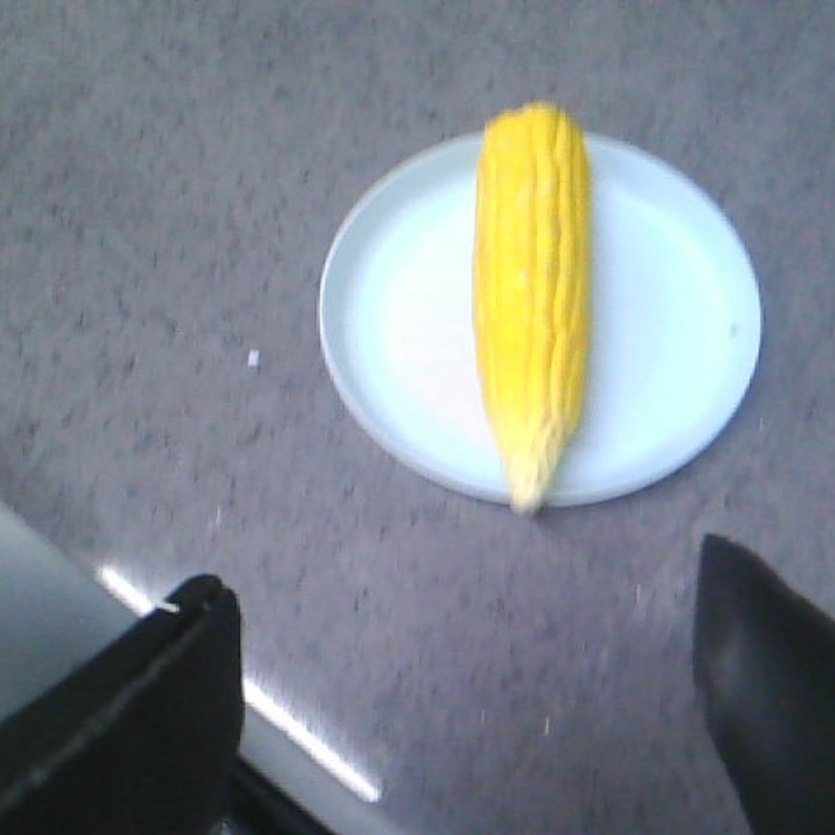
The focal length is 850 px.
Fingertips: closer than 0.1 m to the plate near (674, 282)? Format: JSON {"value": false}
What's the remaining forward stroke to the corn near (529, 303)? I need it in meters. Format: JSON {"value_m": 0.222}
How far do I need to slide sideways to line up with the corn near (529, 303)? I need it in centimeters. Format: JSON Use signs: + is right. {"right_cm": 2.3}
